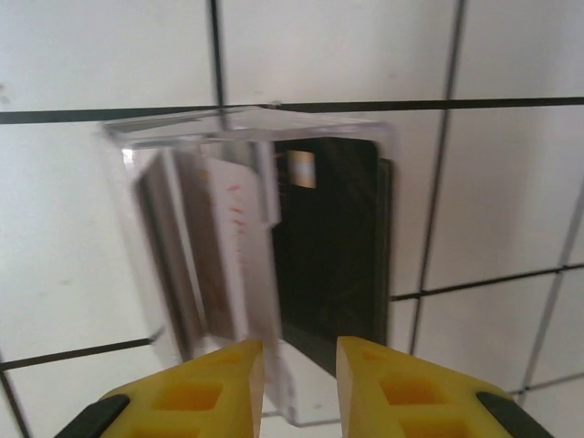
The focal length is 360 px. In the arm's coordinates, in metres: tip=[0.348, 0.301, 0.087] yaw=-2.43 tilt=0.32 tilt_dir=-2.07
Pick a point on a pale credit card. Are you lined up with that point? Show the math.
Pale credit card: pixel (242, 255)
Where the gripper would land: (279, 312)
Error right in the image ≈ -0.010 m
Error up in the image ≈ 0.018 m
Image right, in the arm's axes = (cos(yaw), sin(yaw)) = (cos(-2.43), sin(-2.43)) = (-0.757, -0.653)
Image up, in the arm's axes = (-sin(yaw), cos(yaw)) = (0.653, -0.757)
Move = error right × image right + error up × image up = -0.010 × (-0.757, -0.653) + 0.018 × (0.653, -0.757) = (0.019, -0.007) m
New position = tip + move = (0.348, 0.301) + (0.019, -0.007) = (0.367, 0.294) m
Distance to move = √(0.019² + (-0.007)²) = 0.02025 m
Lined up (within 0.02 m)? 0.02025 ≥ 0.02, so no
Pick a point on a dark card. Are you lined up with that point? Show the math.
Dark card: pixel (328, 246)
Where the gripper would land: (279, 312)
Error right in the image ≈ 0.016 m
Error up in the image ≈ 0.019 m
Image right, in the arm's axes = (cos(yaw), sin(yaw)) = (cos(-2.43), sin(-2.43)) = (-0.757, -0.653)
Image up, in the arm's axes = (-sin(yaw), cos(yaw)) = (0.653, -0.757)
Move = error right × image right + error up × image up = 0.016 × (-0.757, -0.653) + 0.019 × (0.653, -0.757) = (0.000, -0.025) m
New position = tip + move = (0.348, 0.301) + (0.000, -0.025) = (0.348, 0.276) m
Distance to move = √(0.000² + (-0.025)²) = 0.025 m
Lined up (within 0.02 m)? 0.025 ≥ 0.02, so no
